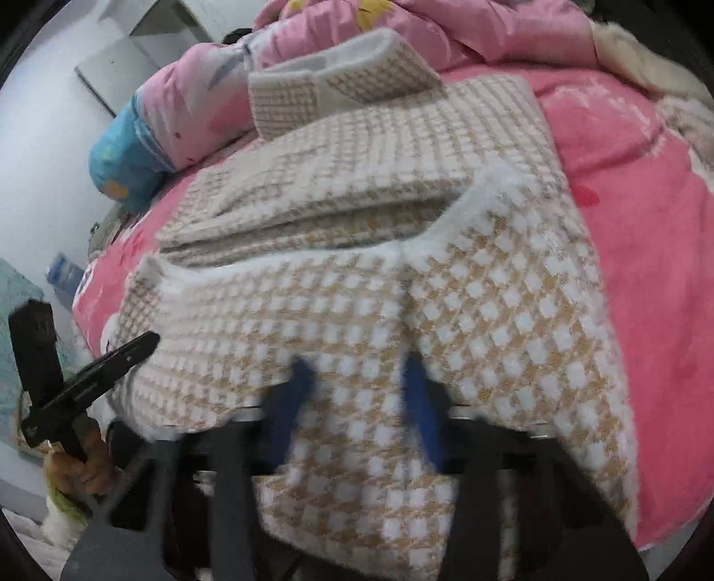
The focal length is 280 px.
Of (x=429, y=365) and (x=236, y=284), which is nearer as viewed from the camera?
(x=429, y=365)

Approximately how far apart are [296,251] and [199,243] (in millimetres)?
141

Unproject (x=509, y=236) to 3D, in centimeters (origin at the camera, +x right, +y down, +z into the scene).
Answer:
(7.4, -2.8, 11.3)

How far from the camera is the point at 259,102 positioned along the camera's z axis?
0.28 m

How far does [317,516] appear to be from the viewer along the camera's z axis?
0.293 feet

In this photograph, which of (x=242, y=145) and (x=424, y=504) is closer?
(x=424, y=504)

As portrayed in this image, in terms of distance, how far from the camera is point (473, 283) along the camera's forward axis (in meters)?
0.12

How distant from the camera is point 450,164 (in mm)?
143

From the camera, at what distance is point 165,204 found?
521 mm

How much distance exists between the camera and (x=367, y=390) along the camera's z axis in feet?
0.38

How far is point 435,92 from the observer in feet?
0.66

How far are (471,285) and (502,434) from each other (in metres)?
0.07

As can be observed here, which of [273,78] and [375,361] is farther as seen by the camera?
[273,78]

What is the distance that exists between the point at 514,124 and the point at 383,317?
163mm

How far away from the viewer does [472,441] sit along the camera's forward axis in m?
0.07

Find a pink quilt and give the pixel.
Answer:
(446, 31)

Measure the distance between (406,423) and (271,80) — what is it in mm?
366

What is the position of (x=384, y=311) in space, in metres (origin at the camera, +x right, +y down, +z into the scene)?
(0.015, 0.007, 0.128)
